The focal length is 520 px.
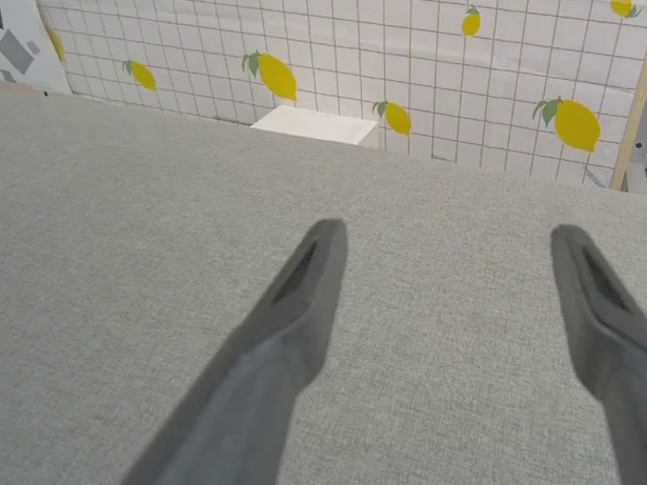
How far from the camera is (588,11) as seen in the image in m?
0.719

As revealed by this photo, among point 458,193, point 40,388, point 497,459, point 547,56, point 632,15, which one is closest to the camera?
point 497,459

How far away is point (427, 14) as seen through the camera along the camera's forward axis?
33.17 inches

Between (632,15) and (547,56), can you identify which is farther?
(547,56)

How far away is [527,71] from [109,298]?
747 mm

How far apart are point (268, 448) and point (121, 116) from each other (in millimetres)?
548

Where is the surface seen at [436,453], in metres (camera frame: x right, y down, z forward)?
(0.051, 0.095, 0.239)

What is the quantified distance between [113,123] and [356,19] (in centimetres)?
52.3

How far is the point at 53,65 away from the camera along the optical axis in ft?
4.345

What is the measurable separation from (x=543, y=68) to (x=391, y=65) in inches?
10.85

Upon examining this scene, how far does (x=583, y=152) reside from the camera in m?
0.857

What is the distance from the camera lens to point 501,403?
0.252 meters

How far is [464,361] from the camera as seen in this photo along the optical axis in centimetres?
27.3

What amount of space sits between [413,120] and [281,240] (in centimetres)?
68.5

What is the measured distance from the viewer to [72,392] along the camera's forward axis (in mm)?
287

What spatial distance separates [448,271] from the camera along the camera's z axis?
328 millimetres

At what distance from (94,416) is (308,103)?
87.2 cm

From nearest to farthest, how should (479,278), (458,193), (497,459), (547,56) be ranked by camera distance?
(497,459)
(479,278)
(458,193)
(547,56)

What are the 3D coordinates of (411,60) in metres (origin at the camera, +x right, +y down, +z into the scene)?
(0.158, -0.329, 0.906)

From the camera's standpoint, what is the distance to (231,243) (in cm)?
36.5

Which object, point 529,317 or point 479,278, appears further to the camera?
point 479,278

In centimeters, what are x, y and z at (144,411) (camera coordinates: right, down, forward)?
(-8.2, 7.9, 27.4)

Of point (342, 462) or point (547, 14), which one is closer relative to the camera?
point (342, 462)
